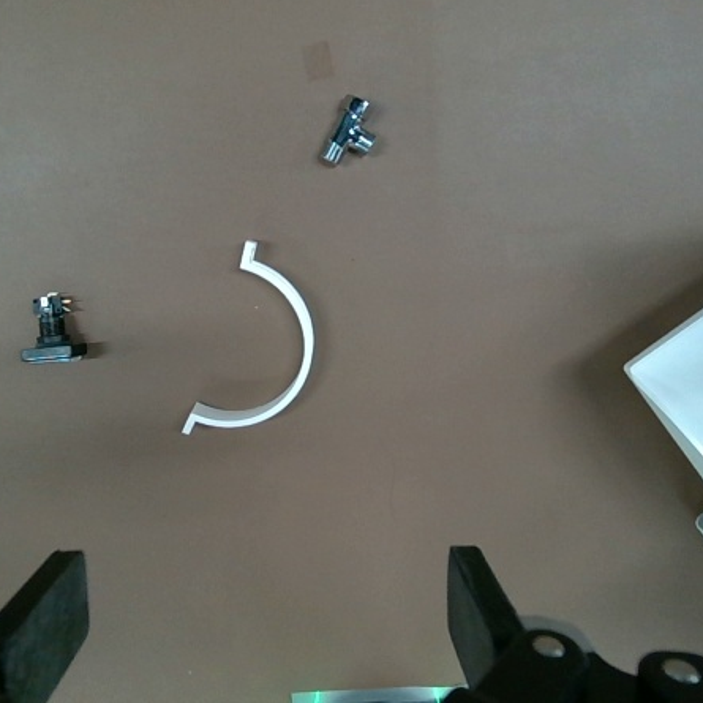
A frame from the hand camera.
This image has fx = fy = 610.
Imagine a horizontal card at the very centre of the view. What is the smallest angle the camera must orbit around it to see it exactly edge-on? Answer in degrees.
76°
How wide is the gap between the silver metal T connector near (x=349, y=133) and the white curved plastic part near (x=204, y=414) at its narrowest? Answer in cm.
10.1cm
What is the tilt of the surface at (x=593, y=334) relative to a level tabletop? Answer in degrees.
0°
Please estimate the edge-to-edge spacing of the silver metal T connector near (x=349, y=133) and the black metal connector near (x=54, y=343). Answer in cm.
27.3cm
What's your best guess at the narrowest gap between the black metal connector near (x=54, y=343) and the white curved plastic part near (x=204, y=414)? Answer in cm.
11.2cm
